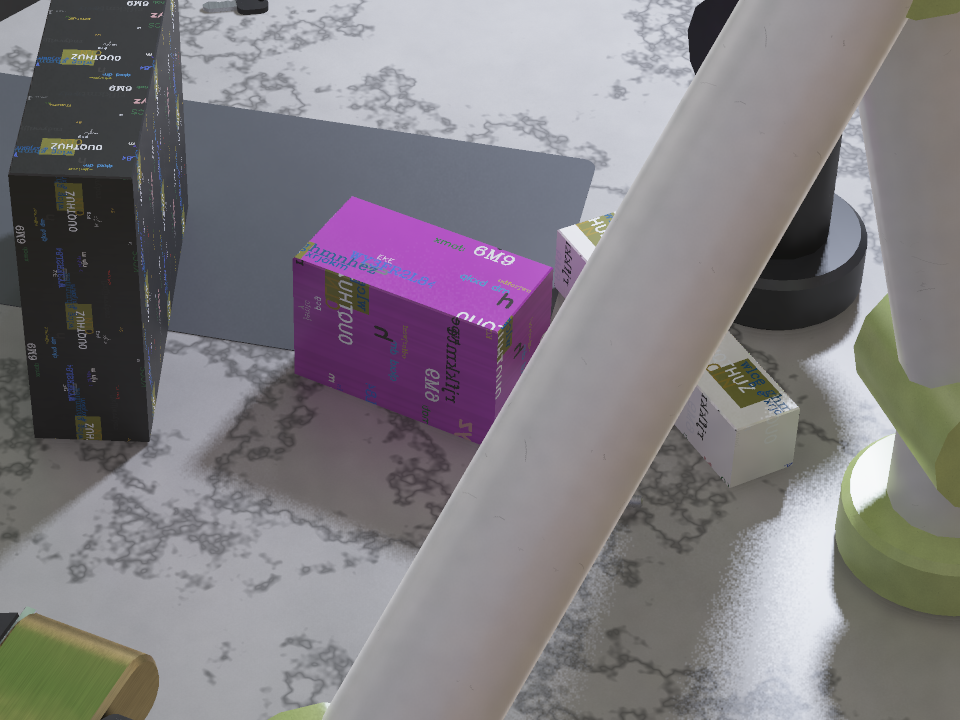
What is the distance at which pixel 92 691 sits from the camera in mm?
1163

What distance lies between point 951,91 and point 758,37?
113 mm

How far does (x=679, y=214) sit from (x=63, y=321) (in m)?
0.418

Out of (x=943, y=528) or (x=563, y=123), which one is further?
(x=563, y=123)

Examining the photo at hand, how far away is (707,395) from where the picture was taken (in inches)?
56.59

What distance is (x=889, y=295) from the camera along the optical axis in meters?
1.302

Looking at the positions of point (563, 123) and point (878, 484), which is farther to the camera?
point (563, 123)

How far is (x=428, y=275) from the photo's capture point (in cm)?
144.2

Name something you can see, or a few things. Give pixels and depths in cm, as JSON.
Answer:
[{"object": "key", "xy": [238, 6], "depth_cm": 175.4}]

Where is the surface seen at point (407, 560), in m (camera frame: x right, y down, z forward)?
(-0.036, 0.098, 1.401)

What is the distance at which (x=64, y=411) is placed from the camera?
1.446 meters

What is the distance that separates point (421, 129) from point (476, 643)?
0.629 meters

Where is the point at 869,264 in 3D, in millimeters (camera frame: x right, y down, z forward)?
(217, -53, 1586)

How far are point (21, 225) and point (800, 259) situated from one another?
42.5 cm

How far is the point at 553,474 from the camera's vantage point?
109.4cm

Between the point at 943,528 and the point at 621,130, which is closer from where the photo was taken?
the point at 943,528

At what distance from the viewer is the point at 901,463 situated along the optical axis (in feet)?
4.486

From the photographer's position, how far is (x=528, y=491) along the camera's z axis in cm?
109.4
